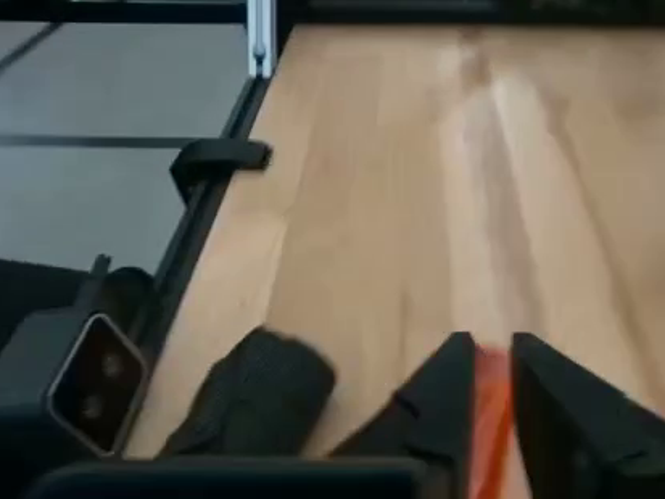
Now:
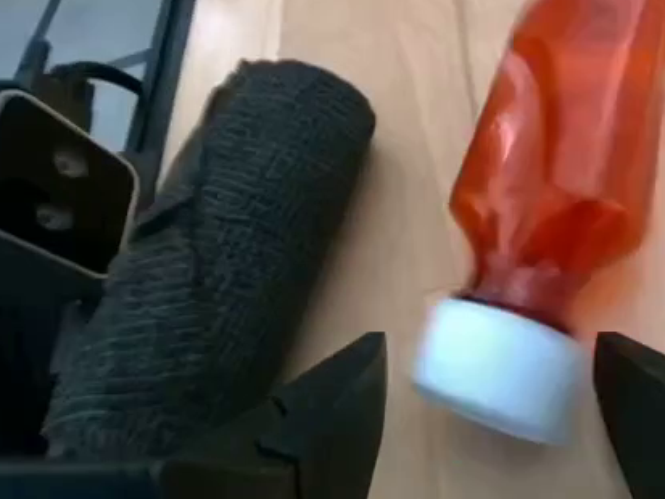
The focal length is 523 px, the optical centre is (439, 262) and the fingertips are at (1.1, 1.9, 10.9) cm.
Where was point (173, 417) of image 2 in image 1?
out of view
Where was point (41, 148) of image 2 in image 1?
[99, 356]
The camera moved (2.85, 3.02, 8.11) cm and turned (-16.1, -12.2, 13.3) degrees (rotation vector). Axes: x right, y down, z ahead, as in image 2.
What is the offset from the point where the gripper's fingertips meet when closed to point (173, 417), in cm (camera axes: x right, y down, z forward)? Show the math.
Match in image 1: out of view, so can't triangulate
Estimated depth ≈ 10.3 cm
Right of the camera = (x - centre x) * depth / focal length = (173 - 439) * 10.3 / 523 = -5.2 cm
Down from the camera = (y - centre y) * depth / focal length = (417 - 262) * 10.3 / 523 = 3.1 cm
From the fingertips = (right, down, depth) - fingertips = (-5.2, 3.1, 10.3) - (1.1, 1.9, 10.9) = (-6.3, 1.2, -0.6) cm
Between the fingers? no
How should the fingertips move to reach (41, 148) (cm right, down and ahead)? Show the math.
Match in image 1: (99, 356)
Lens distortion: small
Corrected for the turn = (99, 356) rotated by (16.1, 12.2, -13.3) degrees = (256, 261)
Parallax in x = 256 - 41 = 215 px
Pixels from centre = 256 - 439 = -183 px
Depth = (focal length * move right - pixels from centre * move ahead) / parallax = (523 * 2.85 - (-183) * 8.11) / 215 = (1490.55 - (-1484.13)) / 215 = 2974.68 / 215 = 13.8 cm
Right of the camera = (x - centre x) * depth / focal length = (41 - 439) * 13.8 / 523 = -10.5 cm
Down from the camera = (y - centre y) * depth / focal length = (148 - 262) * 13.8 / 523 = -3.0 cm
From the fingertips = (right, down, depth) - fingertips = (-10.5, -3.0, 13.8) - (1.1, 1.9, 10.9) = (-11.6, -4.9, 2.9) cm
Between the fingers? no
